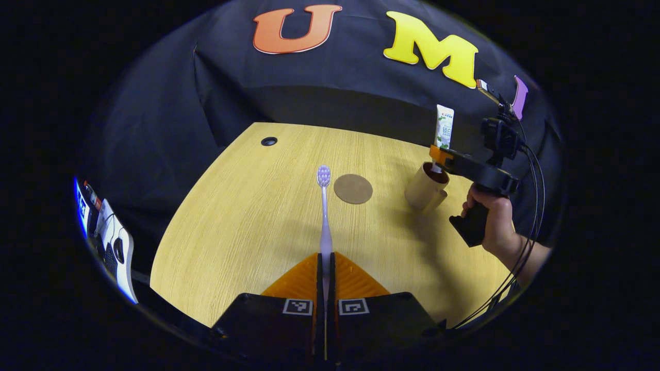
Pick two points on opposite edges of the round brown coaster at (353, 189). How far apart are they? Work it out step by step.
Real size ≈ 9.0 cm
Opposite edges: (334, 189), (372, 189)
Apparent size = 372 − 334 = 38 px
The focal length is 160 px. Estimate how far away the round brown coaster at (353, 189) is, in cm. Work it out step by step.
Distance from the camera = focal length × real size / apparent size = 160 × 9.0 / 38 = 37.9 cm
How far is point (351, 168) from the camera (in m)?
0.42
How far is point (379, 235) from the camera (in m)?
0.28
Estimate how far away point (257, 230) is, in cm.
26.5
